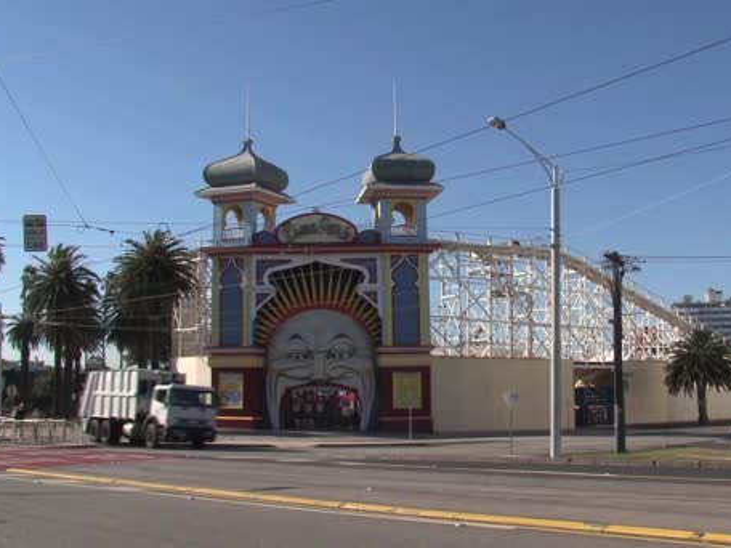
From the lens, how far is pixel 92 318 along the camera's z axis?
5754 centimetres

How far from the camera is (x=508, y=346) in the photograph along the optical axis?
196 ft

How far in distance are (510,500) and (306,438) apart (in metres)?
30.6

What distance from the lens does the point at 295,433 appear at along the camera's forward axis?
1919 inches

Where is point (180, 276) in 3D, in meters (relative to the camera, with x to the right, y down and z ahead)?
(-10.69, 0.14, 54.66)

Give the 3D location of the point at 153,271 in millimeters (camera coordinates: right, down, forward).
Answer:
(-12057, -137, 53787)

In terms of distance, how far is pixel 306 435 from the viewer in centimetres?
4810

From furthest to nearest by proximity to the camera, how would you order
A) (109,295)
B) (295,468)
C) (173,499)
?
(109,295) > (295,468) > (173,499)

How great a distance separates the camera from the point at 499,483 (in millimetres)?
20817

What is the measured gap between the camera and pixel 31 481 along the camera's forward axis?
21496 mm

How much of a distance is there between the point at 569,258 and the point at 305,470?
4085 centimetres

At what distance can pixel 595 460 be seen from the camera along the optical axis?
29.9 m

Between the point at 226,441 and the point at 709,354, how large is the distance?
3305 centimetres

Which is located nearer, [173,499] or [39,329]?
[173,499]

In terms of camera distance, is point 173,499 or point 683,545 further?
point 173,499

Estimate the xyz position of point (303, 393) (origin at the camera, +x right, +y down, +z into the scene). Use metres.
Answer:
(-3.39, 6.57, 51.86)

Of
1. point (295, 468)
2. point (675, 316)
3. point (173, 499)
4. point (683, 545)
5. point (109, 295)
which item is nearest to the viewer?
point (683, 545)

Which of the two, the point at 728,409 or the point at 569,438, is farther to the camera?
the point at 728,409

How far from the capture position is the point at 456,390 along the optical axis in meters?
50.5

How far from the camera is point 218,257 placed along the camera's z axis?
52.1 metres

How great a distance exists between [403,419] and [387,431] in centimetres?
107

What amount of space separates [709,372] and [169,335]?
35192 millimetres

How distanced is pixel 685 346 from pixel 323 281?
2563cm
